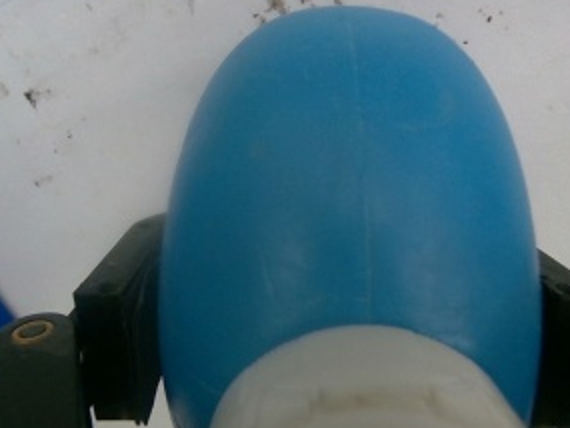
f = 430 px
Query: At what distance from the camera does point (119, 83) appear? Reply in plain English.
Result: Around 0.202 m.
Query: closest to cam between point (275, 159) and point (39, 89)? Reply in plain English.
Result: Point (275, 159), by the look of it.
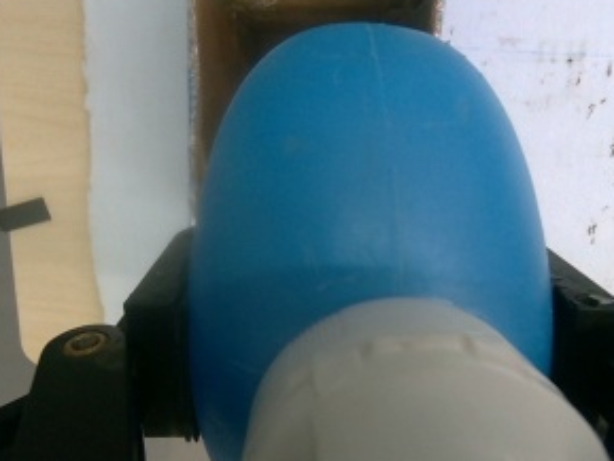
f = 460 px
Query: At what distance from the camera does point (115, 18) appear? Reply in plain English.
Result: Around 0.336 m.
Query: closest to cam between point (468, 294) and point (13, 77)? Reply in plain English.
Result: Point (468, 294), by the look of it.
